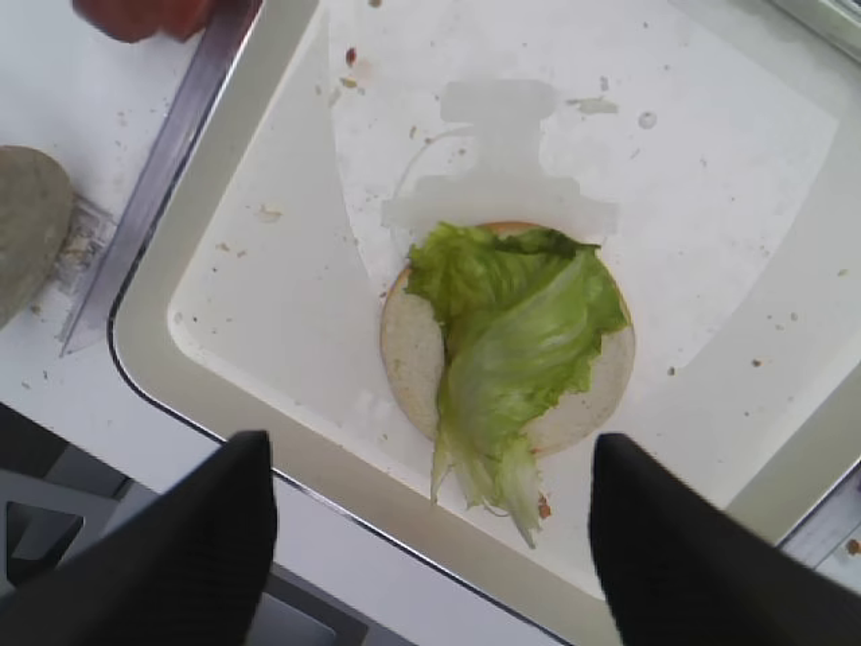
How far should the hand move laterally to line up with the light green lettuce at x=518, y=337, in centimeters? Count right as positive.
2.8
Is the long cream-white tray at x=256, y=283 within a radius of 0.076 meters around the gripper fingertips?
no
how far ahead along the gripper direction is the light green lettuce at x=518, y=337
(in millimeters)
95
